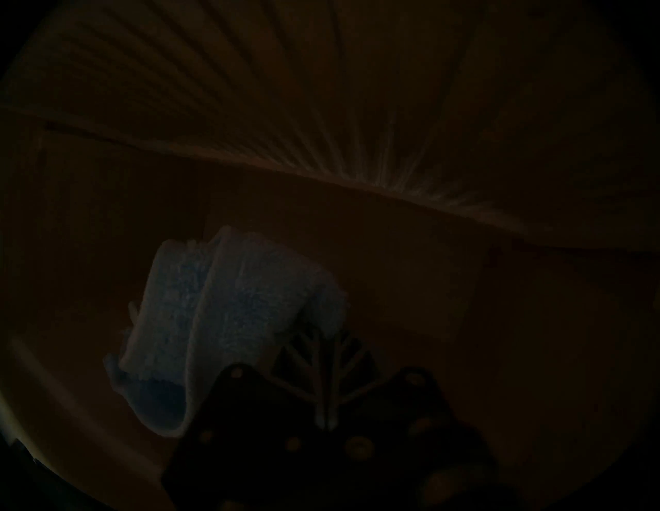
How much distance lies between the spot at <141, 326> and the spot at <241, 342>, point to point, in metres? 0.046
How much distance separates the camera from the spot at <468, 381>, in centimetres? 21.5
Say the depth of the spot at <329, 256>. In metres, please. 0.323
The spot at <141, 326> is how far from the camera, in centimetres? 9.9
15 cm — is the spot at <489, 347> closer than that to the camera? No.
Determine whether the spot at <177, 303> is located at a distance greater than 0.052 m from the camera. Yes.
